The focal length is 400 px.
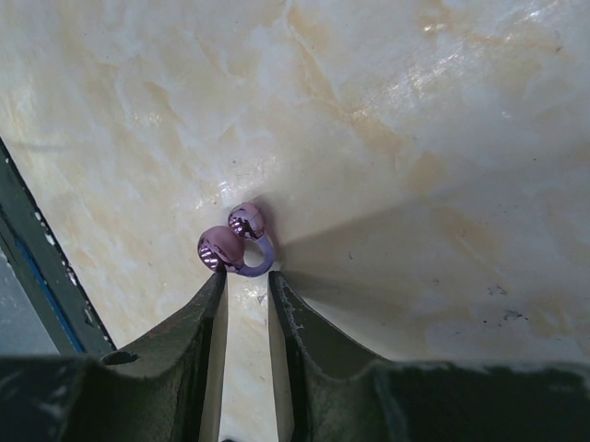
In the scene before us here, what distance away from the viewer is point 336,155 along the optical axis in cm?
11.6

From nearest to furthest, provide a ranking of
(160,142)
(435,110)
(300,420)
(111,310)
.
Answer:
(300,420)
(435,110)
(160,142)
(111,310)

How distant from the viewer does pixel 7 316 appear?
431 mm

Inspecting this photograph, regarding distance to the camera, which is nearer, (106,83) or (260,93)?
(260,93)

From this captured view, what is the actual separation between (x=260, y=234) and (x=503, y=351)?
0.262 ft

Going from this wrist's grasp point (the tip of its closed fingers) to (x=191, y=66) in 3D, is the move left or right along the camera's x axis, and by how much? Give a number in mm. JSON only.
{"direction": "left", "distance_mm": 18}

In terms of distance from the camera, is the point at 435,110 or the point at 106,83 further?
the point at 106,83

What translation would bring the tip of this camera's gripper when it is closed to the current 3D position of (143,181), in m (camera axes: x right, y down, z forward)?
(-0.053, -0.040, 0.031)

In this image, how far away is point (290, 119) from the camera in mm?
120

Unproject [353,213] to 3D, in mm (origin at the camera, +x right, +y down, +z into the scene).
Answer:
(17, -2, 121)

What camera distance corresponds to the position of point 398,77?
98mm

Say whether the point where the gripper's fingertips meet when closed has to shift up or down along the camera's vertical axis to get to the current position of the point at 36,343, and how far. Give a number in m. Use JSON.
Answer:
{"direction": "down", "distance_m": 0.111}

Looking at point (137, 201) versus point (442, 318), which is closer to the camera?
point (442, 318)

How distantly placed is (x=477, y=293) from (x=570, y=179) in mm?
36

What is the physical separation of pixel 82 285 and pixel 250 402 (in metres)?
0.158

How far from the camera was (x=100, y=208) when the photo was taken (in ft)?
0.699

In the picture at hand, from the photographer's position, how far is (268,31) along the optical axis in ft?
0.371

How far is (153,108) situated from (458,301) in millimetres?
128

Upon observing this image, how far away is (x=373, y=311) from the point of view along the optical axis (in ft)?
0.428

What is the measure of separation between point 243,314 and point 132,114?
9.8 cm

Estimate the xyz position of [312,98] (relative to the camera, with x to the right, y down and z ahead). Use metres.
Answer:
(0.005, -0.035, 0.114)

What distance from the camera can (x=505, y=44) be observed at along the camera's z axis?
0.277ft

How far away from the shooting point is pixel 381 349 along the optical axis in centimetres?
13.5

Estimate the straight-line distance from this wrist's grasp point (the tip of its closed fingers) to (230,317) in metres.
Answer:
0.040

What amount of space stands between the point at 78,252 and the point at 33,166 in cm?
6.4

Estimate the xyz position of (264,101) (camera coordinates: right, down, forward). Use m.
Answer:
(-0.010, -0.037, 0.123)

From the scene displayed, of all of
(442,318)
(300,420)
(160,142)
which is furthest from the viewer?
(160,142)
